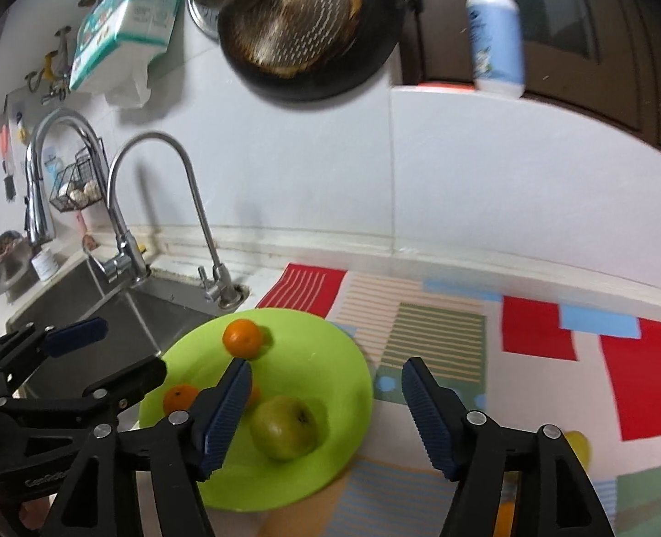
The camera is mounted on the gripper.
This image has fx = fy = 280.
How far are point (334, 43) and point (502, 162) from each other? Reply in plain English. Answer: The actual distance between point (334, 43) and point (502, 162) is close to 8 inches.
Less than 20 inches from the camera: is that where point (335, 366) is? (yes/no) Answer: yes
how far point (272, 159) from point (509, 330)
Reply in plain English. Answer: The distance from point (272, 159) to point (509, 330) is 14 inches.
distance point (335, 366) and point (531, 324)
Reply in plain English. Answer: The distance of point (335, 366) from point (531, 324) is about 9 inches.
Which is nearer to the camera, would you say: point (334, 43) or point (531, 324)? Reply in plain English. Answer: Comparing point (334, 43) and point (531, 324), the smaller distance from the camera belongs to point (334, 43).
Say which is more distant from the camera: point (349, 464) or point (272, 159). Reply in plain English. Answer: Of point (349, 464) and point (272, 159), the one sitting further away is point (272, 159).
